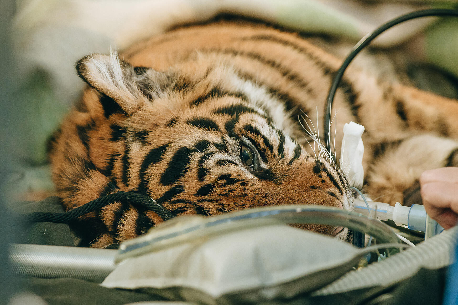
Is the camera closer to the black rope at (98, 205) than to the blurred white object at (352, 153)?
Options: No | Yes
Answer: Yes
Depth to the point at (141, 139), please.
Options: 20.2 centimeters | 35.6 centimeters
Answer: 35.6 centimeters
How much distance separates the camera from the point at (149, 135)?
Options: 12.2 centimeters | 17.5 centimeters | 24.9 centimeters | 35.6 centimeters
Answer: 35.6 centimeters
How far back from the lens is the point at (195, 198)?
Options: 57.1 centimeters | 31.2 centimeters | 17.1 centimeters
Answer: 31.2 centimeters
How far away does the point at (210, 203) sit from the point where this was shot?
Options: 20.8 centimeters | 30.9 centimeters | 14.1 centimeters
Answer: 30.9 centimeters
